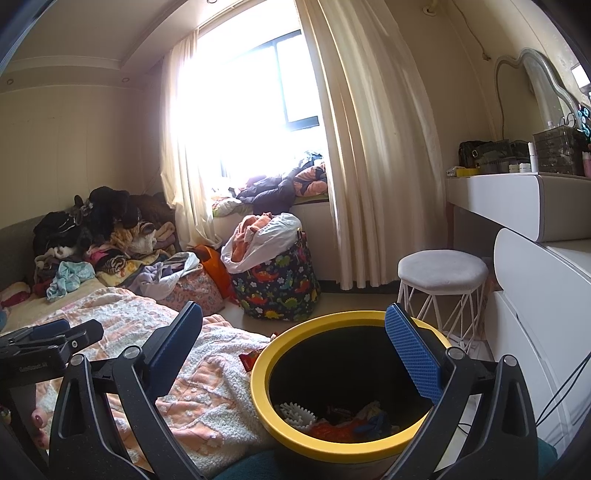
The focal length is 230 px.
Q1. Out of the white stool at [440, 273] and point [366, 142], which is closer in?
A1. The white stool at [440, 273]

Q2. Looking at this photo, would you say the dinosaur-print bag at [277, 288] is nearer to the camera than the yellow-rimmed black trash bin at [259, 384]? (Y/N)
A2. N

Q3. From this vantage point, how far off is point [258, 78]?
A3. 2.093 m

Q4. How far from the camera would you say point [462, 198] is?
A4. 0.799 m

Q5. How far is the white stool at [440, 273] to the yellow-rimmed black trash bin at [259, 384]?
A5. 0.630 m

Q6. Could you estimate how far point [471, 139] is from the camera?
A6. 0.903 m

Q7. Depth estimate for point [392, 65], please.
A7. 0.879 m

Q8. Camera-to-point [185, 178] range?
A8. 1.640 m

